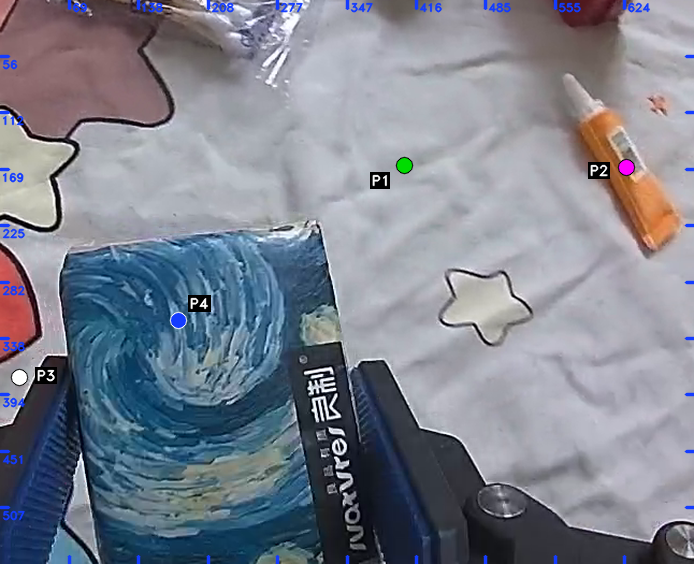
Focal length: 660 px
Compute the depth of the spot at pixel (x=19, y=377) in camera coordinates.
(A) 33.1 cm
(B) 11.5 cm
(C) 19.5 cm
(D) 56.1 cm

C

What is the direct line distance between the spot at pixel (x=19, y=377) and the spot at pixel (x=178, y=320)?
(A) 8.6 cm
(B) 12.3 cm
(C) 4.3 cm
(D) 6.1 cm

B

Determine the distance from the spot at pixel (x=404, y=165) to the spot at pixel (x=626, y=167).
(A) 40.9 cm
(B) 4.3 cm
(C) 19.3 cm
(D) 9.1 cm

D

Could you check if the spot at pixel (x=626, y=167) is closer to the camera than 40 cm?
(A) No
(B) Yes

B

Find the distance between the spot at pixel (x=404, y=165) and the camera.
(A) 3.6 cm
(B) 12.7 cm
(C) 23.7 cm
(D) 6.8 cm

C

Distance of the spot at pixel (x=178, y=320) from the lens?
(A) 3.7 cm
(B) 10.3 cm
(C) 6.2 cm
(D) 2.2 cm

B

